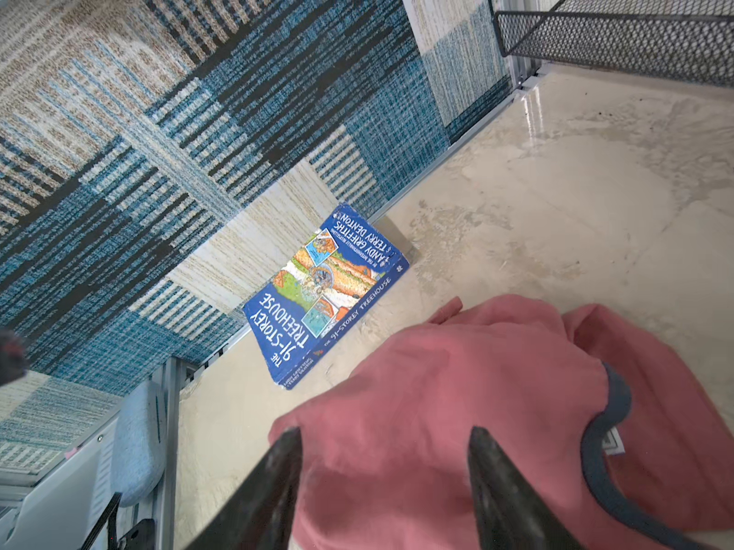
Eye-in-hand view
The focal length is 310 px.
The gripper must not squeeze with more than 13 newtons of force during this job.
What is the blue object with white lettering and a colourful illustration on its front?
A book

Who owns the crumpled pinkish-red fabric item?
I can't tell from the photo who owns it.

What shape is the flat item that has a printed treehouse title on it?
Rectangular

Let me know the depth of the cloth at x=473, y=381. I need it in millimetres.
179 millimeters from the camera.

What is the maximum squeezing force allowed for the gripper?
The maximum squeezing force is 13 newtons.

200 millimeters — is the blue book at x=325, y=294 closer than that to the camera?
nope

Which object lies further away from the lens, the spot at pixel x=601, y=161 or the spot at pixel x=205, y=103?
The spot at pixel x=205, y=103 is farther.

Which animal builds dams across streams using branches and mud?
The beaver

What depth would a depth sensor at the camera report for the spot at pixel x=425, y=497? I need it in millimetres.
It's roughly 156 millimeters from the lens.

